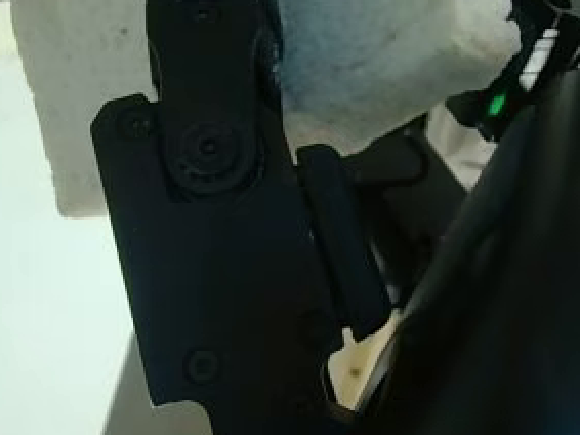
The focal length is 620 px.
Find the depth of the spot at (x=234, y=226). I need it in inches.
The spot at (x=234, y=226) sits about 3.0 inches away.
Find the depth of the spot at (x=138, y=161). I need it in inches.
That's 3.1 inches.
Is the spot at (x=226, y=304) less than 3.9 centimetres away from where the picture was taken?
no
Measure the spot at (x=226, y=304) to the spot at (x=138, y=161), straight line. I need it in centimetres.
Around 2.1 centimetres, point to point.
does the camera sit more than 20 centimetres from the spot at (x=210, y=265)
no
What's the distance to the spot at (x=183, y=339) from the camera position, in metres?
Looks like 0.075 metres.
